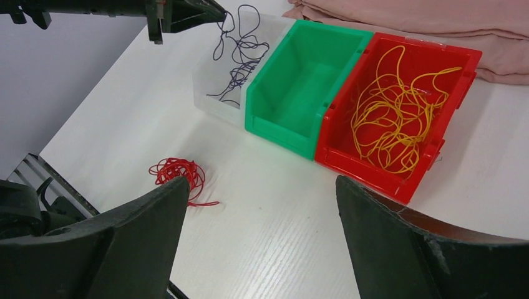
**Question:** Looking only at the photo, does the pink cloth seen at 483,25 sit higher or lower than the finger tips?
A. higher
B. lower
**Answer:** A.

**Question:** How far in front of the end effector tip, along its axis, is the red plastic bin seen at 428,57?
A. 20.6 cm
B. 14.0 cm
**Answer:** A.

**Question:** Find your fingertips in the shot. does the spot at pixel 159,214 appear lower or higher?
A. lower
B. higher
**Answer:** A.

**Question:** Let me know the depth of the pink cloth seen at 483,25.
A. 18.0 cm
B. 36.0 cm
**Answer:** B.

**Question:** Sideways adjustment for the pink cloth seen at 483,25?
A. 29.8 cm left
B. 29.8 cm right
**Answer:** B.

